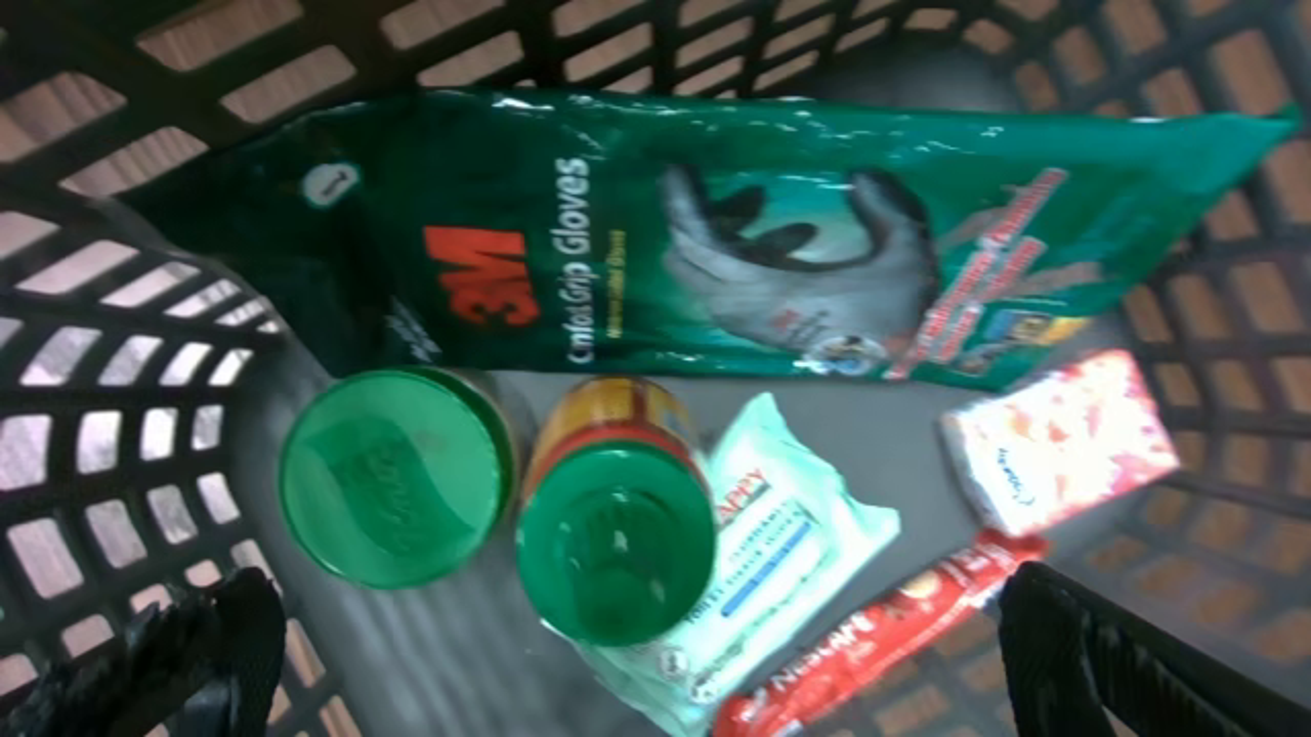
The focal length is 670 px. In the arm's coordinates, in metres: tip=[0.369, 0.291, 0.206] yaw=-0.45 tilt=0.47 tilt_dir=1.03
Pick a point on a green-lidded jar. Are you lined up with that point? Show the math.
Green-lidded jar: pixel (617, 521)
Going straight down, the gripper lands at: (643, 532)
Error right in the image ≈ -0.006 m
Error up in the image ≈ 0.003 m
Image right, in the arm's axes = (cos(yaw), sin(yaw)) = (cos(-0.45), sin(-0.45)) = (0.900, -0.435)
Image up, in the arm's axes = (-sin(yaw), cos(yaw)) = (0.435, 0.900)
Move = error right × image right + error up × image up = -0.006 × (0.900, -0.435) + 0.003 × (0.435, 0.900) = (-0.004, 0.005) m
Target = tip + move = (0.369, 0.291) + (-0.004, 0.005) = (0.365, 0.296) m
Length of the move = √((-0.004)² + 0.005²) = 0.006 m
Lined up (within 0.02 m)? 0.006 < 0.02, so yes
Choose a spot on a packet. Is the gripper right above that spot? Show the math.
Packet: pixel (804, 533)
Going straight down, the gripper lands at: (643, 532)
Error right in the image ≈ 0.065 m
Error up in the image ≈ -0.027 m
Image right, in the arm's axes = (cos(yaw), sin(yaw)) = (cos(-0.45), sin(-0.45)) = (0.900, -0.435)
Image up, in the arm's axes = (-sin(yaw), cos(yaw)) = (0.435, 0.900)
Move = error right × image right + error up × image up = 0.065 × (0.900, -0.435) + (-0.027) × (0.435, 0.900) = (0.047, -0.053) m
Target = tip + move = (0.369, 0.291) + (0.047, -0.053) = (0.416, 0.238) m
Length of the move = √(0.047² + (-0.053)²) = 0.071 m
Lined up (within 0.02 m)? 0.071 ≥ 0.02, so no
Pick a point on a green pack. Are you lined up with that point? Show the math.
Green pack: pixel (547, 232)
Going straight down, the gripper lands at: (643, 532)
Error right in the image ≈ -0.027 m
Error up in the image ≈ 0.075 m
Image right, in the arm's axes = (cos(yaw), sin(yaw)) = (cos(-0.45), sin(-0.45)) = (0.900, -0.435)
Image up, in the arm's axes = (-sin(yaw), cos(yaw)) = (0.435, 0.900)
Move = error right × image right + error up × image up = -0.027 × (0.900, -0.435) + 0.075 × (0.435, 0.900) = (0.008, 0.079) m
Target = tip + move = (0.369, 0.291) + (0.008, 0.079) = (0.377, 0.370) m
Length of the move = √(0.008² + 0.079²) = 0.079 m
Lined up (within 0.02 m)? 0.079 ≥ 0.02, so no
